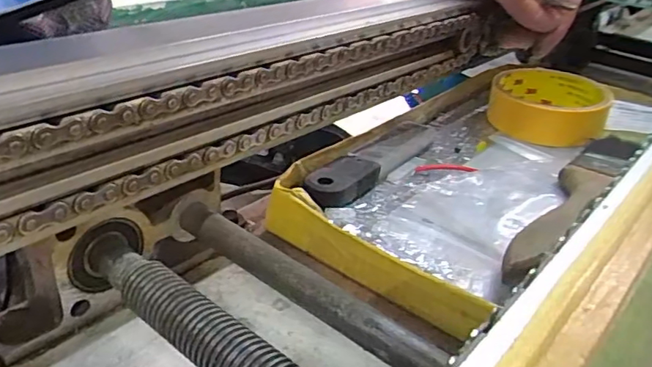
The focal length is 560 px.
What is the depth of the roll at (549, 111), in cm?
43.3
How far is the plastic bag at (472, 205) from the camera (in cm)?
34.5
